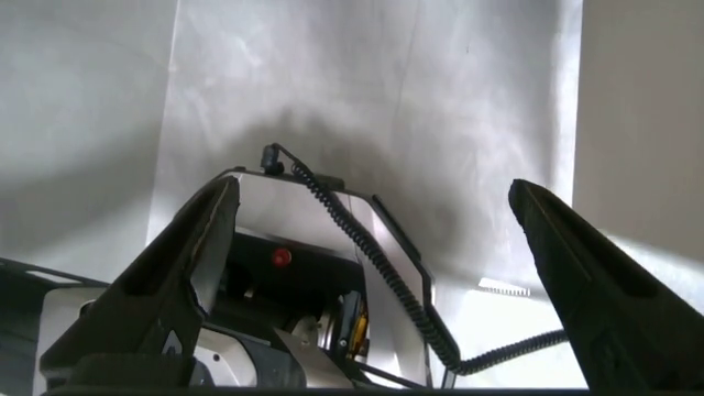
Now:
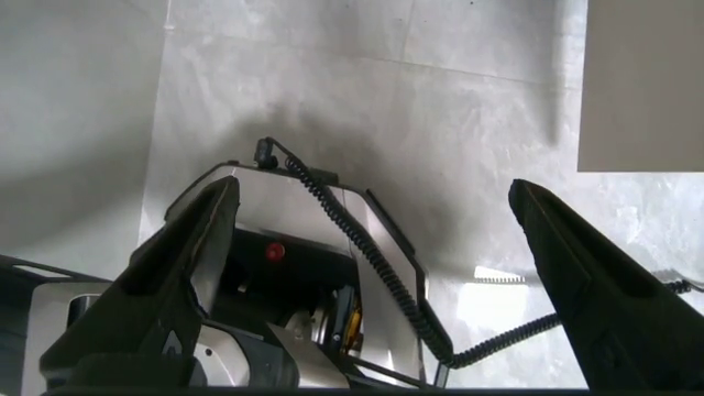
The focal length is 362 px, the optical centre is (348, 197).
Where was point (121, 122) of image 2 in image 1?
[131, 130]
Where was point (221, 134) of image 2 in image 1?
[229, 139]
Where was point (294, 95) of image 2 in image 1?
[300, 101]
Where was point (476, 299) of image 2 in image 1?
[483, 308]
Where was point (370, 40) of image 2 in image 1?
[376, 46]
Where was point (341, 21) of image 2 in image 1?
[347, 26]
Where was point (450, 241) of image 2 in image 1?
[455, 250]
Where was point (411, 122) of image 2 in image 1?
[418, 131]
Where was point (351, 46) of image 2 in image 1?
[357, 53]
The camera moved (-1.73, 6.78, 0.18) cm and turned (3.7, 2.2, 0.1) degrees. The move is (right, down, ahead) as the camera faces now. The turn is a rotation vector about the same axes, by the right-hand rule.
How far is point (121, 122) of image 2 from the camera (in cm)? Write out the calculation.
Same point in image 1: (131, 130)
Lens distortion: small
With the camera's turn undone = (131, 130) rotated by (-3.7, -2.2, -0.1) degrees = (114, 153)
Parallax in y = 153 − 122 = 31 px
Pixels from centre = 153 − 197 = -44 px
Depth = (focal length × move down − pixels from centre × move ahead) ÷ parallax = (362 × 6.78 − (-44) × 0.18) ÷ 31 = (2454.36 − (-7.92)) ÷ 31 = 2462.28 ÷ 31 = 79.4 cm
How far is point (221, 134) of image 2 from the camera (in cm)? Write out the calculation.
Same point in image 1: (229, 139)
Lens distortion: small
With the camera's turn undone = (229, 139) rotated by (-3.7, -2.2, -0.1) degrees = (214, 162)
Parallax in y = 162 − 134 = 28 px
Pixels from centre = 162 − 197 = -35 px
Depth = (focal length × move down − pixels from centre × move ahead) ÷ parallax = (362 × 6.78 − (-35) × 0.18) ÷ 28 = (2454.36 − (-6.3)) ÷ 28 = 2460.66 ÷ 28 = 87.9 cm
